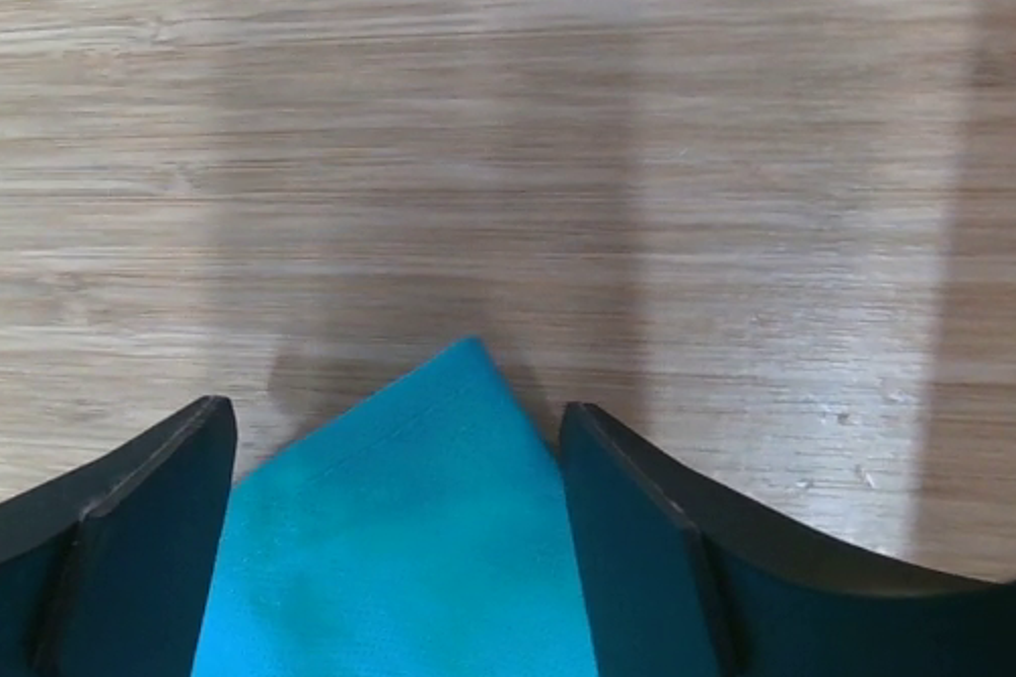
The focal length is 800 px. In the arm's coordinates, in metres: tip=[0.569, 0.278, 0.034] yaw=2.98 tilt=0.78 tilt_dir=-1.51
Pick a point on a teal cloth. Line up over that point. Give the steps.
Teal cloth: at (396, 655)
Spot straight below the gripper: (402, 411)
Error right in the picture ~ -0.001 m
Error up in the picture ~ -0.054 m
Picture right, in the arm's axes = (cos(yaw), sin(yaw)) = (cos(2.98), sin(2.98)) = (-0.987, 0.161)
Picture up, in the arm's axes = (-sin(yaw), cos(yaw)) = (-0.161, -0.987)
Move = error right * picture right + error up * picture up = -0.001 * (-0.987, 0.161) + (-0.054) * (-0.161, -0.987) = (0.010, 0.053) m
New position = tip + move = (0.569, 0.278) + (0.010, 0.053) = (0.579, 0.331) m
Length of the move = sqrt(0.010**2 + 0.053**2) = 0.054 m
Lined up to begin with (within 0.02 m)? 0.054 >= 0.02, so no
